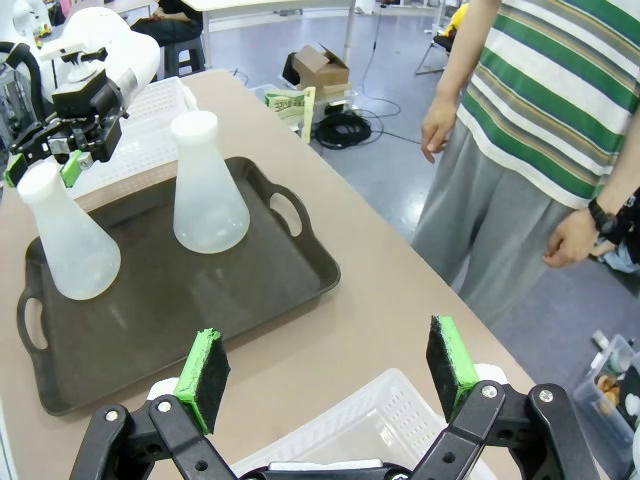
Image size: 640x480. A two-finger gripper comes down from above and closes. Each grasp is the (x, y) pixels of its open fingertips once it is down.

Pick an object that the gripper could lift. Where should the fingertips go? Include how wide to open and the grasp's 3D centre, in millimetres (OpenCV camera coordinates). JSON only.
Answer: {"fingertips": [[166, 157], [230, 144]], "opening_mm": 72, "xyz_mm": [-132, -107, 367]}

